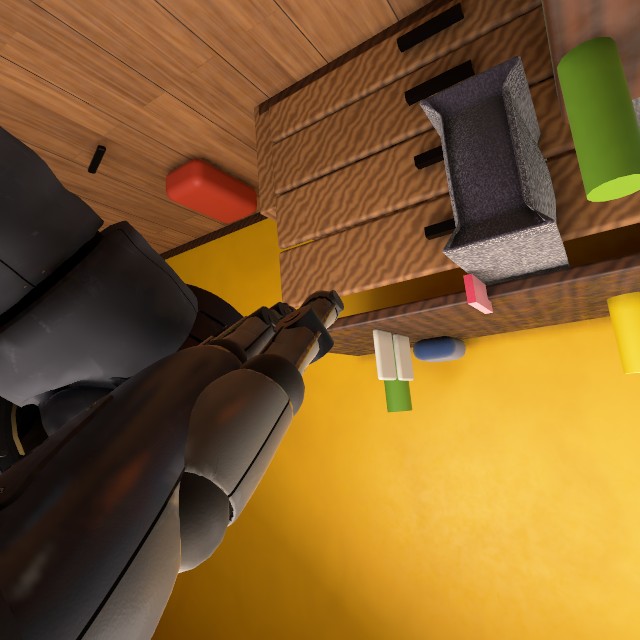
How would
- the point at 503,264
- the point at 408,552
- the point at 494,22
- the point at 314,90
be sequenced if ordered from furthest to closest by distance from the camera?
1. the point at 408,552
2. the point at 314,90
3. the point at 494,22
4. the point at 503,264

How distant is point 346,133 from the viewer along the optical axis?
4.753 ft

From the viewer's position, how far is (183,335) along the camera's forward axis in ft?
0.75

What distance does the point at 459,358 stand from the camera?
1.79m

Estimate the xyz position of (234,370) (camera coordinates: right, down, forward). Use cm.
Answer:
(-2.5, 1.5, 12.4)

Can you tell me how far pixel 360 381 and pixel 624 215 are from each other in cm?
136.7

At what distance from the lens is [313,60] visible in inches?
60.71

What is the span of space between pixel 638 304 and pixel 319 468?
1.57 m

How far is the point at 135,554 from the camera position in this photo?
0.07 metres

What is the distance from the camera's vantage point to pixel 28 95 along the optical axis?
158.8 cm

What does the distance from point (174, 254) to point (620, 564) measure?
2956 millimetres

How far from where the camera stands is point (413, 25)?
1.36 meters

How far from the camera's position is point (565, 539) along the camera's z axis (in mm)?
1577

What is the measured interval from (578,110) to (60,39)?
5.099 feet

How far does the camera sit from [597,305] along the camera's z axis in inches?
52.91

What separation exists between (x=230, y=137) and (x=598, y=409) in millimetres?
1877

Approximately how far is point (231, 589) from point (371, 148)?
7.951 feet

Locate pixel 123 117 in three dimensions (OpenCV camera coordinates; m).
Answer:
(-0.806, -0.830, 1.744)

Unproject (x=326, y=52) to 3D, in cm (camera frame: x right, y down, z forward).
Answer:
(2.3, -95.1, 151.2)

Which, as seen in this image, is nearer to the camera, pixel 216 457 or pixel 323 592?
pixel 216 457

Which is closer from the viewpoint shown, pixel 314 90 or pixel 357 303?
pixel 314 90

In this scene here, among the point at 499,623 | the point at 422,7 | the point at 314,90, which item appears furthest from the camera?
the point at 499,623
